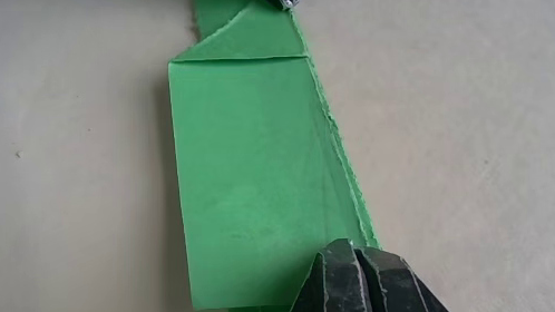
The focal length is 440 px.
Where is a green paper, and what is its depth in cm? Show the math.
Pixel: (271, 193)
Edge pixels: (177, 149), (337, 130)
Size in pixels = sqrt((337 - 177)^2 + (149 - 130)^2) = 161 px
Physical size: about 4.5 cm
Distance = focal length * physical size / size in pixels = 440 * 4.5 / 161 = 12.3 cm
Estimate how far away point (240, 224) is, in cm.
11.0
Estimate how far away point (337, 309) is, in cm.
6.9
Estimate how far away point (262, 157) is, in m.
0.120
